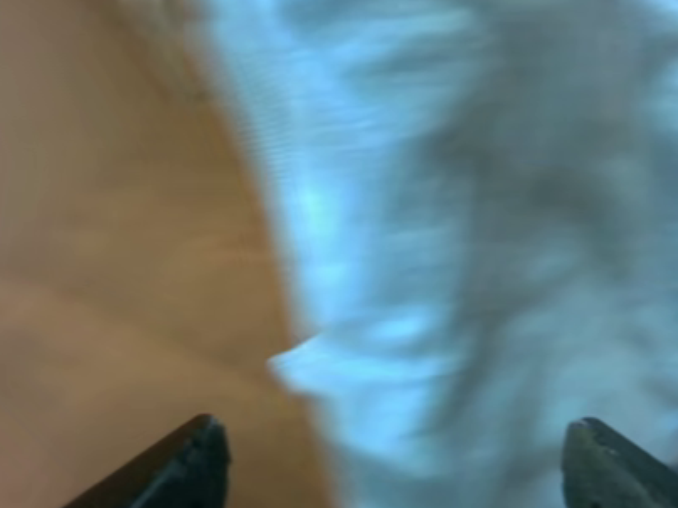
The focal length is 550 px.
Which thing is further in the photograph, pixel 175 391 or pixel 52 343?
pixel 52 343

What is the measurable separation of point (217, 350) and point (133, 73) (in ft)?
1.950

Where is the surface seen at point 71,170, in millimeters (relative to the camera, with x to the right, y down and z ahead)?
(-395, -125, 852)

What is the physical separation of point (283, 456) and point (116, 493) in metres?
0.338

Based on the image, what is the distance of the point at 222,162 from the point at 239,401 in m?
0.370

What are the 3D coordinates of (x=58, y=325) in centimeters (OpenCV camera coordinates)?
(-30.3, 7.7, 62.6)

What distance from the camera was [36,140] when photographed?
813 mm

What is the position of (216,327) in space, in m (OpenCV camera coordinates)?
(-0.109, 0.066, 0.509)

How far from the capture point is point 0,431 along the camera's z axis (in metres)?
0.546

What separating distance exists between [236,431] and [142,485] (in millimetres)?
369

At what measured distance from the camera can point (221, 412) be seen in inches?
17.26

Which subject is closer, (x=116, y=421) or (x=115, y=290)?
(x=116, y=421)

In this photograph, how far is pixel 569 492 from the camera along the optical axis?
0.294 feet

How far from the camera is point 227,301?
52.5cm

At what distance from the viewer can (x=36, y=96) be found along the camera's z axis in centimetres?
80.4

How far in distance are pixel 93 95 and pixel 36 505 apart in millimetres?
606

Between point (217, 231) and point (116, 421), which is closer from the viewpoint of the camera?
point (116, 421)

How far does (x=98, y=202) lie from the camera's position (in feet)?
2.605

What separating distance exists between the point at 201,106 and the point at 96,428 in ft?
1.765

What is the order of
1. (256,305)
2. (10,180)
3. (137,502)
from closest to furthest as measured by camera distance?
1. (137,502)
2. (256,305)
3. (10,180)

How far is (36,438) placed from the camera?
51.6 centimetres

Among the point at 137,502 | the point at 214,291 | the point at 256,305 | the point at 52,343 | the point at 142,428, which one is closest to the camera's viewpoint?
the point at 137,502

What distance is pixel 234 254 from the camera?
570mm
